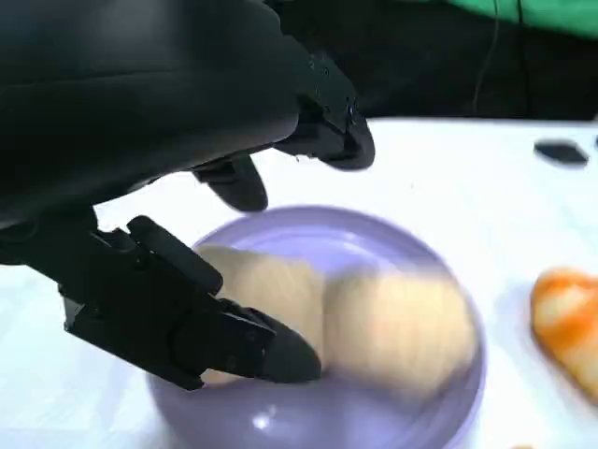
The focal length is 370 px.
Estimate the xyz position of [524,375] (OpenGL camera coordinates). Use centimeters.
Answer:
(13.3, -9.0, -21.9)

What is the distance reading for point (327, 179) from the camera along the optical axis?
377mm

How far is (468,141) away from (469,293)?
0.25m

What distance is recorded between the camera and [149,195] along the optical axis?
0.35m

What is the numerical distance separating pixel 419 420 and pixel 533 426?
2.58 inches

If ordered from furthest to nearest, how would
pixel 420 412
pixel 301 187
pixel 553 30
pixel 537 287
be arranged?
pixel 553 30 → pixel 301 187 → pixel 537 287 → pixel 420 412

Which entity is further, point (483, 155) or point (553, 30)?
point (553, 30)

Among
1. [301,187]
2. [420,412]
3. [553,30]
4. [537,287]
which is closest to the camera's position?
[420,412]

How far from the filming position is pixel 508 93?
28.68 inches

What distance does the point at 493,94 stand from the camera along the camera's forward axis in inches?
28.94

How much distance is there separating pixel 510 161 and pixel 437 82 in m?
0.39

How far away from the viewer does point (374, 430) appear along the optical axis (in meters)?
0.19

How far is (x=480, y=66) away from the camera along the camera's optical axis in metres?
0.71

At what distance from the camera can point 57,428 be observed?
0.19 m

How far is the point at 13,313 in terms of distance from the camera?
24.8 centimetres

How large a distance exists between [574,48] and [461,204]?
55.8 centimetres

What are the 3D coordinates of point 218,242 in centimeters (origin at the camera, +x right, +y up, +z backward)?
(-6.3, -1.2, -27.0)

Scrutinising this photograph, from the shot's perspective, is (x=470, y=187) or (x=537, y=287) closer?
(x=537, y=287)

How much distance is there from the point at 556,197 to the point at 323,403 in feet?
1.02

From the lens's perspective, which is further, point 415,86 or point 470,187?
point 415,86

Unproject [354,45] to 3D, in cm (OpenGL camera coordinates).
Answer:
(10.0, 35.6, -72.0)

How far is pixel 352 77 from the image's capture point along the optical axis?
0.75m

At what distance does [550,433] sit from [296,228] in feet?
0.67
